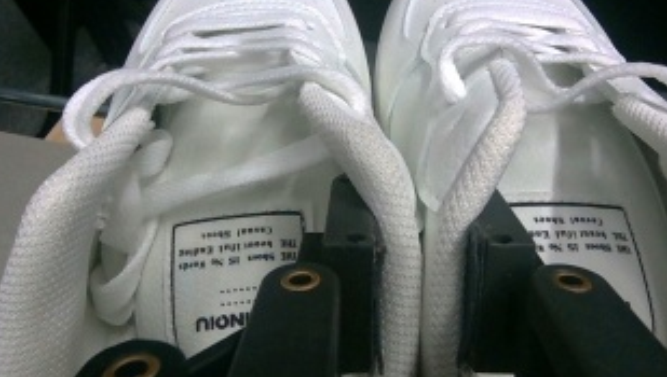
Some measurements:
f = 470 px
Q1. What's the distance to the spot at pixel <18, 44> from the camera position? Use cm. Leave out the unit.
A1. 158.4

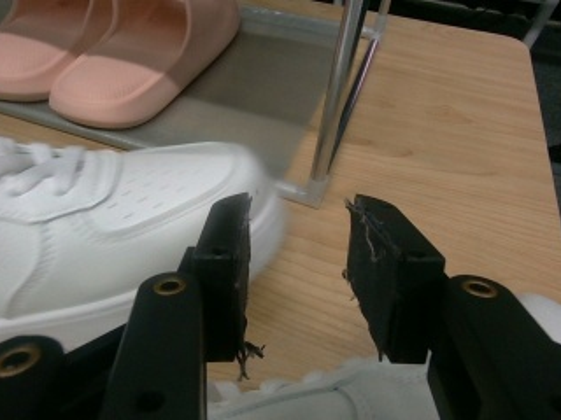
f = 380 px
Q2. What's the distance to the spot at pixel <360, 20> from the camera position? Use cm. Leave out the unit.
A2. 17.0

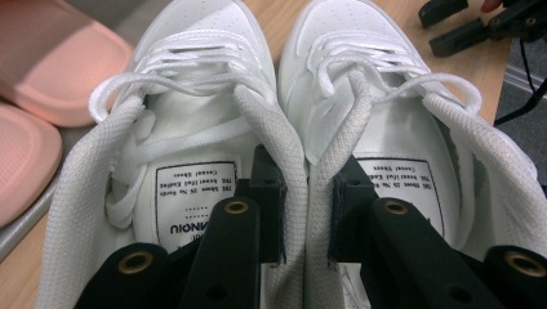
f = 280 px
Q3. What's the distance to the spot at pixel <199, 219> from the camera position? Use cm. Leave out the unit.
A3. 11.7

